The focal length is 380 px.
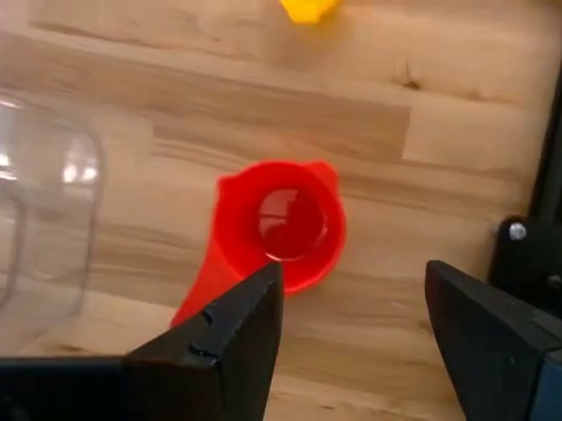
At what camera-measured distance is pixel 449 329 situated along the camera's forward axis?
8.6cm

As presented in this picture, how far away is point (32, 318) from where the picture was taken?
0.301 meters

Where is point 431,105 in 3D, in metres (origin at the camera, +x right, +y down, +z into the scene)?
(0.099, -0.069, 0.239)

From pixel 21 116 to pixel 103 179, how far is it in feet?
0.240

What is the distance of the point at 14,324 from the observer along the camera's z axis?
0.304 metres

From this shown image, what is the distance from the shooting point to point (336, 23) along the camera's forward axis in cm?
24.5

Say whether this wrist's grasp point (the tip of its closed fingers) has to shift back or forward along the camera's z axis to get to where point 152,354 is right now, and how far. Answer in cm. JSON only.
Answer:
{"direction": "back", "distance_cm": 4.8}

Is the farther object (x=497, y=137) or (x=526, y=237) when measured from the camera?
(x=497, y=137)

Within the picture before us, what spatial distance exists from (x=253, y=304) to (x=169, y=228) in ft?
0.699

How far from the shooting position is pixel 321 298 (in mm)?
263

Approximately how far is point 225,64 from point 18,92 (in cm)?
14.9

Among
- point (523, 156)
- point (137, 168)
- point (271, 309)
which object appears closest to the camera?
point (271, 309)

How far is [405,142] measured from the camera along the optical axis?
244mm

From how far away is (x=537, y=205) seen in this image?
225 mm

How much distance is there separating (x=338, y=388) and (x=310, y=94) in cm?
20.7

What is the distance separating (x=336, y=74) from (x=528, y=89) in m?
0.125

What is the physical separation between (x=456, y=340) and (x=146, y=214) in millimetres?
238

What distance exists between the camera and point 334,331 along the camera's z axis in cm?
26.4

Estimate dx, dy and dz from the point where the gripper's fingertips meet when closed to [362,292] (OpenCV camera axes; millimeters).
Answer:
(34, 38, 151)

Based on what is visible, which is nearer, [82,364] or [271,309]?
[82,364]

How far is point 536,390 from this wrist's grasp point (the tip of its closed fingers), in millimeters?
55

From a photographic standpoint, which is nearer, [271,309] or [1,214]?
[271,309]

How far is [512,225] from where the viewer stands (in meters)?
0.212

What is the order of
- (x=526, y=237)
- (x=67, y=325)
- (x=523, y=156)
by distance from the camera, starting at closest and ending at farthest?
1. (x=526, y=237)
2. (x=523, y=156)
3. (x=67, y=325)

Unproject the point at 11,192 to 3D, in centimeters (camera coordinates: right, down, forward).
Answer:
(-19.3, -1.3, 29.4)

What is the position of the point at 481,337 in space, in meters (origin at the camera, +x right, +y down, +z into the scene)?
(0.041, 0.026, 0.072)

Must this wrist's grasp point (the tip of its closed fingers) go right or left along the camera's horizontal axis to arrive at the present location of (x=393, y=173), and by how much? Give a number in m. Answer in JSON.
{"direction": "right", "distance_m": 0.053}
